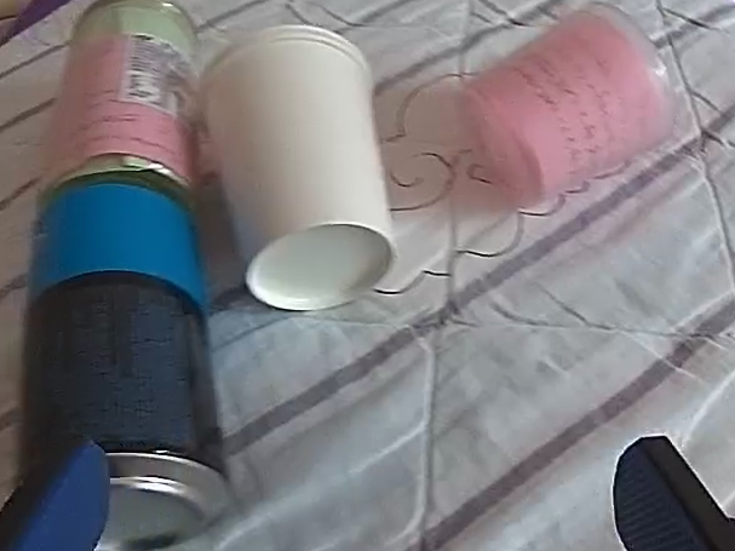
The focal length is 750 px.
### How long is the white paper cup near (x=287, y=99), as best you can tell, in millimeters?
110 millimeters

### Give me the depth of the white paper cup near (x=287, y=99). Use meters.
0.270 meters

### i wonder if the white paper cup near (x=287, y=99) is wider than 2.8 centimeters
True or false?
true

